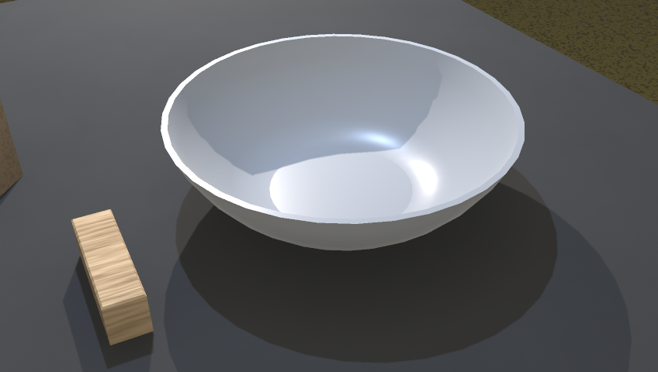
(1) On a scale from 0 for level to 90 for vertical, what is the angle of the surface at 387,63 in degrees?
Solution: 60 degrees
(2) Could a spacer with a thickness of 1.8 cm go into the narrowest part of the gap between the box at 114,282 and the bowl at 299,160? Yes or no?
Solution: Yes
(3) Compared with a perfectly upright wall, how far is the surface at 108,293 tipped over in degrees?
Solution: 90 degrees
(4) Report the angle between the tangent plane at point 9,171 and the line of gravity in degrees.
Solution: 0 degrees
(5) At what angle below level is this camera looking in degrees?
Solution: 36 degrees
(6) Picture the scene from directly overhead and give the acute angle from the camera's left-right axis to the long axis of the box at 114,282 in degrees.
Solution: 64 degrees
